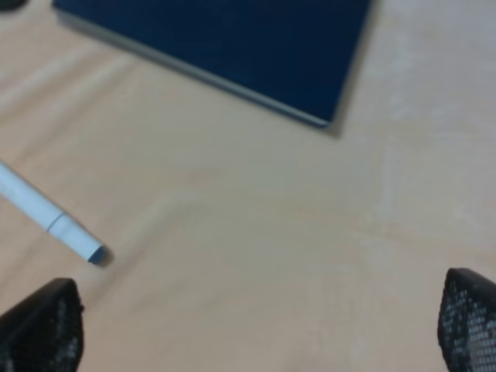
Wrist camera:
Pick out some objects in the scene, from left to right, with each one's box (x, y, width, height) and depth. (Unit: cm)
white marker: [0, 161, 106, 103], 30.2 cm
dark blue book: [53, 0, 318, 126], 35.2 cm

